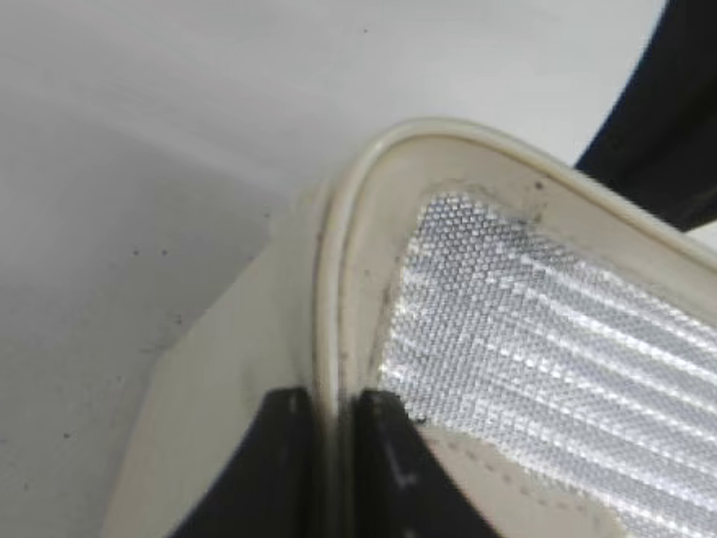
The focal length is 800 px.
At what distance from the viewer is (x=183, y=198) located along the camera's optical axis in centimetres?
26.8

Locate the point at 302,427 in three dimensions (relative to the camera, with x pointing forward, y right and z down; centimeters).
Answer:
(10.5, -0.7, 2.0)

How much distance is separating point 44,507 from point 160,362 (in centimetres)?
5.1

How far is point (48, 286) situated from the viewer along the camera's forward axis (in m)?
0.240

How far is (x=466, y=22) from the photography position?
34.4 centimetres

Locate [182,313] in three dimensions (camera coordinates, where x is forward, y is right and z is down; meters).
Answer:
(0.256, -0.057, 0.014)

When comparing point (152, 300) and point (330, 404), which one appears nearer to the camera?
point (330, 404)

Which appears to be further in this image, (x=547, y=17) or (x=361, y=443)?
(x=547, y=17)

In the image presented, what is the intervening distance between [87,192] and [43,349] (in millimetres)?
53

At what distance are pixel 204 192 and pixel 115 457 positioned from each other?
0.091 meters

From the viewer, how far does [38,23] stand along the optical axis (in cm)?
26.9

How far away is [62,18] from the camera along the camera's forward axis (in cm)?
27.3

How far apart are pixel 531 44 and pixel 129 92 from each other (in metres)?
0.178

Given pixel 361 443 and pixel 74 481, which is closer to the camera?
pixel 361 443

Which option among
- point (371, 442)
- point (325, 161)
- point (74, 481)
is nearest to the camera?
point (371, 442)

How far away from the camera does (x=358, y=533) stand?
0.105 metres

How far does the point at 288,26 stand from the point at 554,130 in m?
0.119

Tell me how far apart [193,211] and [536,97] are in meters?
0.160

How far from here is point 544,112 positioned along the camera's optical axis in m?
0.341

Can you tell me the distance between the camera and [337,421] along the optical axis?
4.41 inches

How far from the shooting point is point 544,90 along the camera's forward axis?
0.346 metres

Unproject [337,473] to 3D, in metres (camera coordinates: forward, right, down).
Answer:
(0.108, -0.003, 0.027)

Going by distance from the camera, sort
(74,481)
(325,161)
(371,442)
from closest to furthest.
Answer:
(371,442), (74,481), (325,161)
